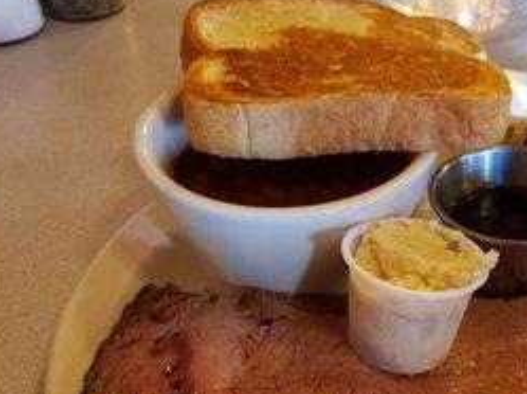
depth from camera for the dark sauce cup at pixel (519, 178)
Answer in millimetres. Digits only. 421
